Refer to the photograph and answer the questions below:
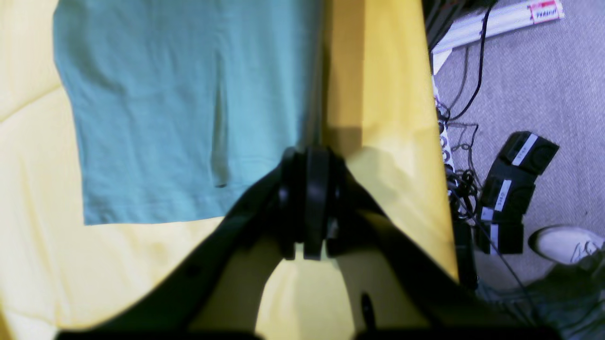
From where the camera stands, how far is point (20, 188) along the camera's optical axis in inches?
10.57

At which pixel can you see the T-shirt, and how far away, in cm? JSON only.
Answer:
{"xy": [179, 103], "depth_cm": 19.5}

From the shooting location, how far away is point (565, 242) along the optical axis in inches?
29.14

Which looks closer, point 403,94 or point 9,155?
point 403,94

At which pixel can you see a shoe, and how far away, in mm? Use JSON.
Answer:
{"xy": [562, 240], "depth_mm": 742}

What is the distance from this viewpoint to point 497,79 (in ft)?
2.515

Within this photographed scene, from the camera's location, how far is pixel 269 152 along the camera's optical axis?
0.183m

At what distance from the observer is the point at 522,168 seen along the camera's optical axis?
76.6 centimetres

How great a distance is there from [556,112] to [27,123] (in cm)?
113.3

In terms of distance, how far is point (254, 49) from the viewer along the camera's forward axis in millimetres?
173

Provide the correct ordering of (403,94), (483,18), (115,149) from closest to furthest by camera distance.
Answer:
(403,94) → (115,149) → (483,18)

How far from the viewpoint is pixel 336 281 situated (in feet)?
0.614

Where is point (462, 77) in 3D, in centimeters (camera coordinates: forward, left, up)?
(79.0, -47.9, 29.4)

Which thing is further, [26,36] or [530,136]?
[530,136]

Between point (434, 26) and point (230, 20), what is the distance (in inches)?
20.48

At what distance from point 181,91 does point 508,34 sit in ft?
3.076

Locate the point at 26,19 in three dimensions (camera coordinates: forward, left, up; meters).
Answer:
(0.225, 0.255, 0.140)

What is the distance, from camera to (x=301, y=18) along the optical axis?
0.521ft

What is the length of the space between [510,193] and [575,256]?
9.76 inches
